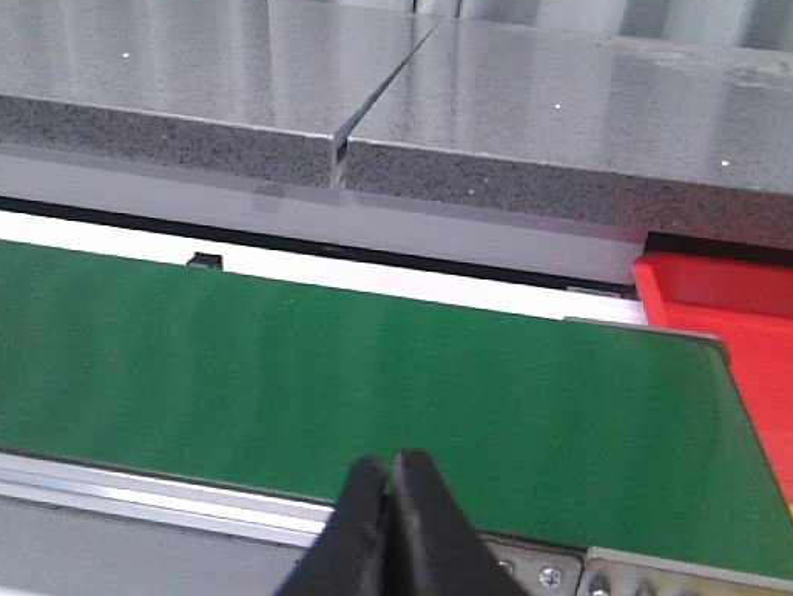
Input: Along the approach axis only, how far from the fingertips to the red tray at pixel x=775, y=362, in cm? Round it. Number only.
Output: 35
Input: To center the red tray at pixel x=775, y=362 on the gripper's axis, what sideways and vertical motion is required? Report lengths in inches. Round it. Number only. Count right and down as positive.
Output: [10, 5]
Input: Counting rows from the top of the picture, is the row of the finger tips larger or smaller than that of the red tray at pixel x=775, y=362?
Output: larger
